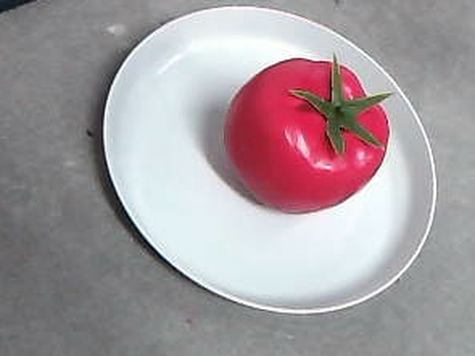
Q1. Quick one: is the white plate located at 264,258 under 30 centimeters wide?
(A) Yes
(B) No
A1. (A)

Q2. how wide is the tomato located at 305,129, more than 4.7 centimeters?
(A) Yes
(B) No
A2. (A)

